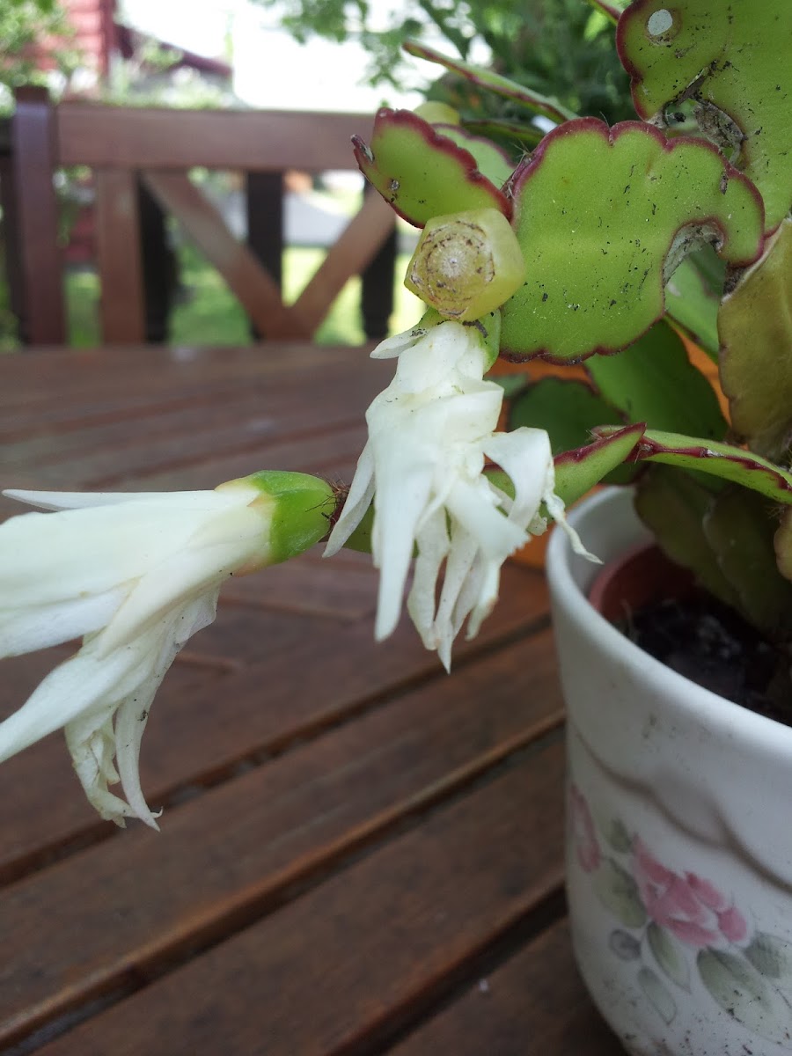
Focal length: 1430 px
depth to the flat cactus segment at column 616, row 233: 23 centimetres
depth reading for the white flower petal at column 428, row 574: 20 centimetres
the wilted white flower at column 445, row 484 distance from viewpoint: 19 centimetres
the round seed pod z-depth: 21 centimetres
the surface at column 167, row 578 depth estimate: 21 centimetres
the surface at column 673, row 74 or the surface at column 84, row 687 in front: the surface at column 84, row 687
est. distance the round seed pod at column 465, row 264 to the flat cactus segment at column 616, row 233: 4 centimetres
measured depth of the surface at column 40, row 575: 21 centimetres
